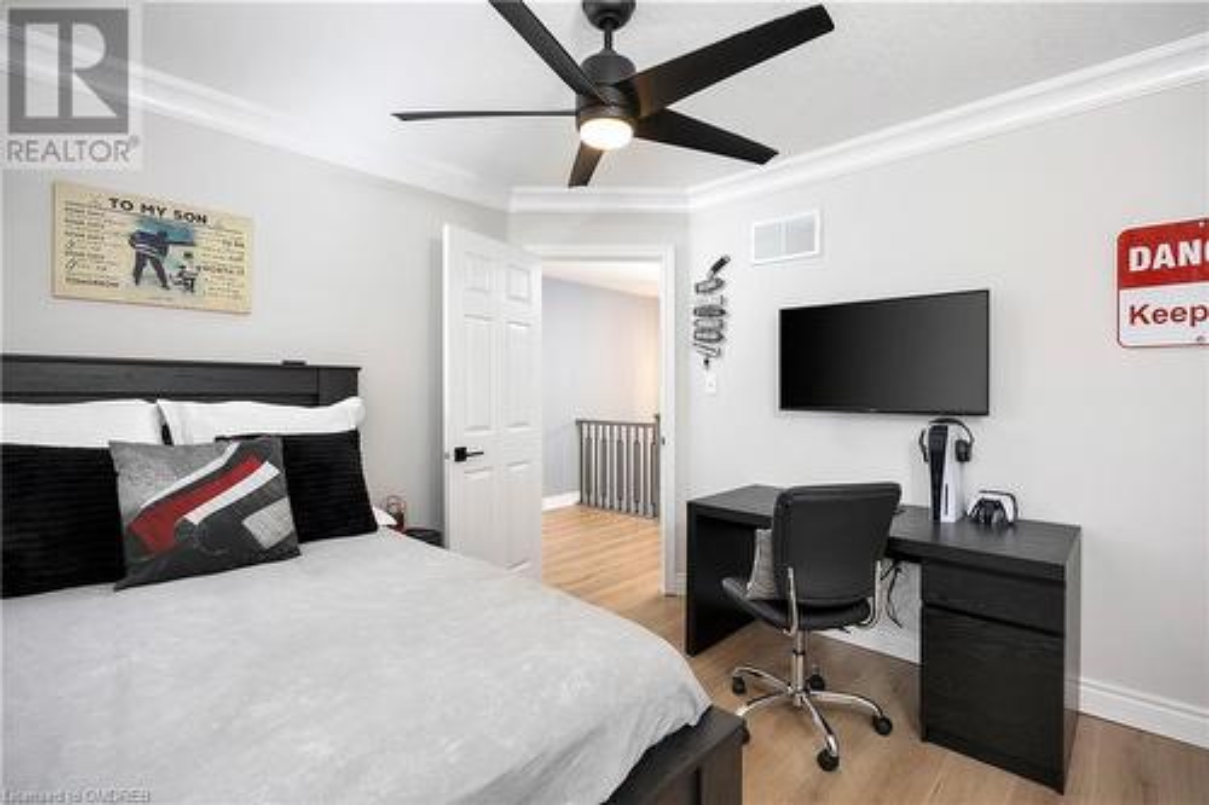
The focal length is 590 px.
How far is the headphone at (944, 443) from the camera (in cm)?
259.9
